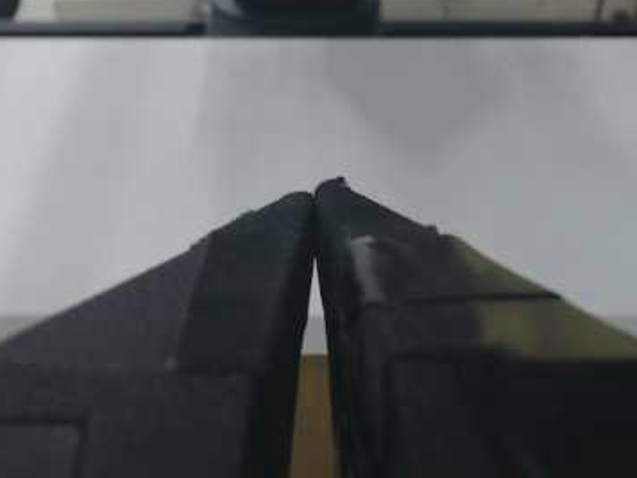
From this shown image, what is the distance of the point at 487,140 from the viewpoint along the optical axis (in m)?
0.470

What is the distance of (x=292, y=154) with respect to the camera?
456 millimetres

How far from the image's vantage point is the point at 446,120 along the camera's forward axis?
485mm

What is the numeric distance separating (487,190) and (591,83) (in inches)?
4.51

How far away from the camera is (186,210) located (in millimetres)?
421

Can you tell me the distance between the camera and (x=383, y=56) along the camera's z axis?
0.541m

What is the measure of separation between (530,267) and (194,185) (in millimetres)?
129

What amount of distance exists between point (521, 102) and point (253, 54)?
0.418 ft

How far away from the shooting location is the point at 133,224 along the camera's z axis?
16.32 inches

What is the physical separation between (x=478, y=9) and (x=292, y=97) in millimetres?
683

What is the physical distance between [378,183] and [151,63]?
150 mm

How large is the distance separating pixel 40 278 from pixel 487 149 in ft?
0.604

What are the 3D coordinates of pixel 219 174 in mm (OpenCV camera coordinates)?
(-38, -25, 443)

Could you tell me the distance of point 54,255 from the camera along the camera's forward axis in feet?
1.309

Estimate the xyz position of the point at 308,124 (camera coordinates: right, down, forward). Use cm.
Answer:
(-0.4, -4.7, 47.9)

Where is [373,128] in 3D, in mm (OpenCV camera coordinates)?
(22, -46, 477)

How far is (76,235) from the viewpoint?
0.410 m

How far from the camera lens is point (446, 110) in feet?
1.618
